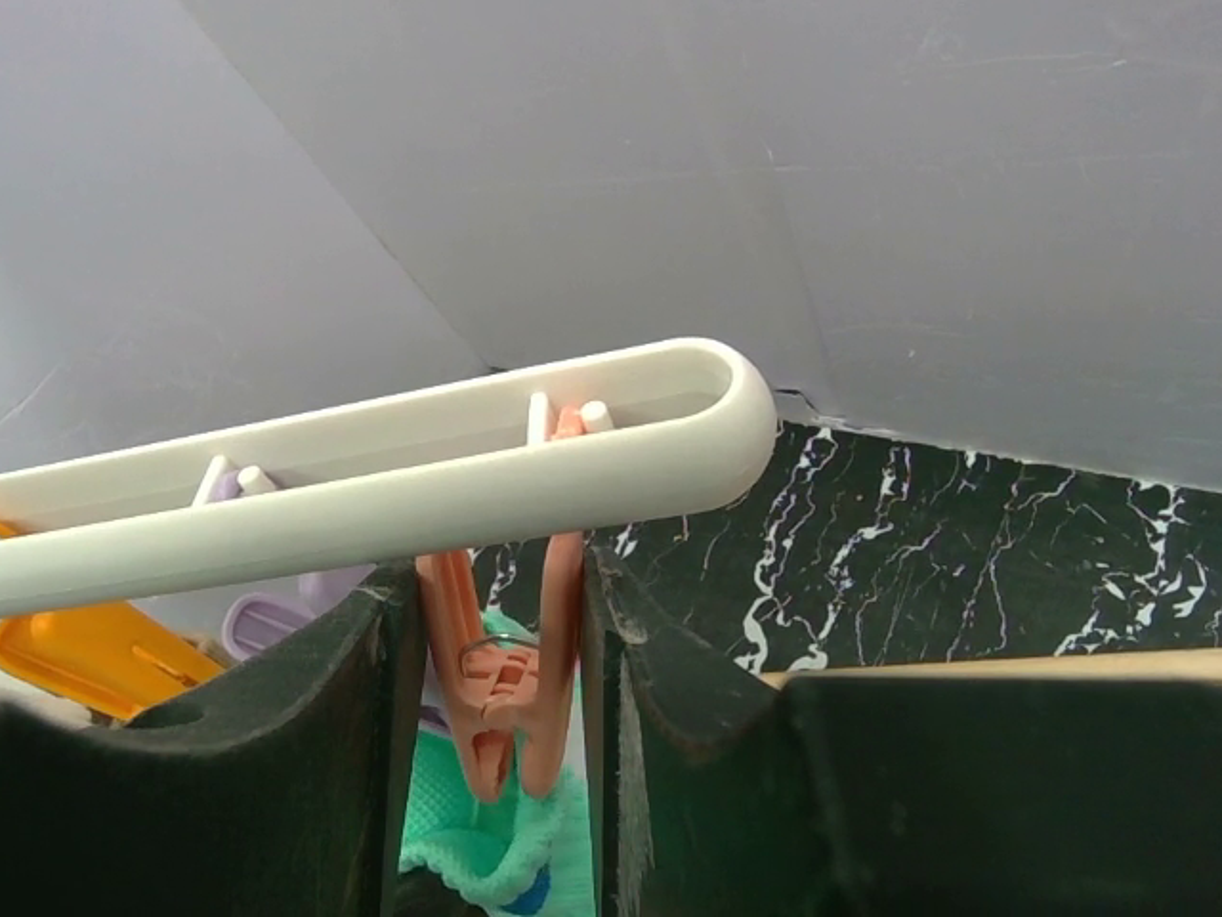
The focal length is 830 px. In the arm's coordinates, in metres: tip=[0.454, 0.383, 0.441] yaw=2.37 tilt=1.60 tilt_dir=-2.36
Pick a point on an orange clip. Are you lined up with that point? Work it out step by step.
Orange clip: pixel (506, 682)
Where the gripper would land if it went straight down: (502, 564)
Error right in the image ≈ -0.003 m
Error up in the image ≈ -0.018 m
Image right, in the arm's axes = (cos(yaw), sin(yaw)) = (cos(2.37), sin(2.37)) = (-0.717, 0.697)
Image up, in the arm's axes = (-sin(yaw), cos(yaw)) = (-0.697, -0.717)
Move = error right * image right + error up * image up = -0.003 * (-0.717, 0.697) + (-0.018) * (-0.697, -0.717) = (0.015, 0.011) m
New position = tip + move = (0.454, 0.383) + (0.015, 0.011) = (0.469, 0.394) m
Distance to move = sqrt(0.015^2 + 0.011^2) = 0.019 m
Lined up (within 0.02 m)? 0.019 < 0.02, so yes
